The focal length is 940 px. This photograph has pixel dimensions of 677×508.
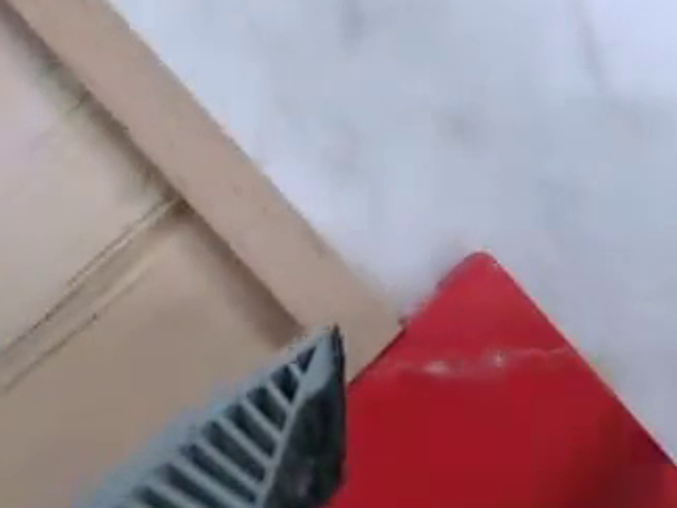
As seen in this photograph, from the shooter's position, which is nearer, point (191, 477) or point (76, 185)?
point (191, 477)

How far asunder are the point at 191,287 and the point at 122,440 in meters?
0.024

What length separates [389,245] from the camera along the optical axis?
5.69 inches

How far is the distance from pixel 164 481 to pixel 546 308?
2.84 inches

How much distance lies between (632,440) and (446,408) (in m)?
0.029

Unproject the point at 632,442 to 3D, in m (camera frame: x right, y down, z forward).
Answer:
(0.044, 0.028, 0.142)

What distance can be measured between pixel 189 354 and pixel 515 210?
0.178ft

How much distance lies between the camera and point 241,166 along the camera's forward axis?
0.136 m

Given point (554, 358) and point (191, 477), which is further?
point (554, 358)

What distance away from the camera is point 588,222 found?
148mm

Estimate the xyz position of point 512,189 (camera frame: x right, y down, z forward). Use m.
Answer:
(0.027, -0.010, 0.147)

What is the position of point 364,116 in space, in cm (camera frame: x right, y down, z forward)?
(0.4, -2.1, 14.4)

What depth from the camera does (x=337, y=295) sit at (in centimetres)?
13.9

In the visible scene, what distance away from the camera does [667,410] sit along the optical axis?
151 millimetres

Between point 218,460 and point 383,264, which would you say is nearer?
point 218,460

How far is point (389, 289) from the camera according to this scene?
145 millimetres

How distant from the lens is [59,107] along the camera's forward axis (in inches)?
5.40

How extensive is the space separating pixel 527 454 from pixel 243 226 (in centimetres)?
5.4

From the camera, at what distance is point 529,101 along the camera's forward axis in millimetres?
147

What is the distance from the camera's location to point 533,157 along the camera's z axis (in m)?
0.147

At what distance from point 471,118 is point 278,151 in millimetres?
30
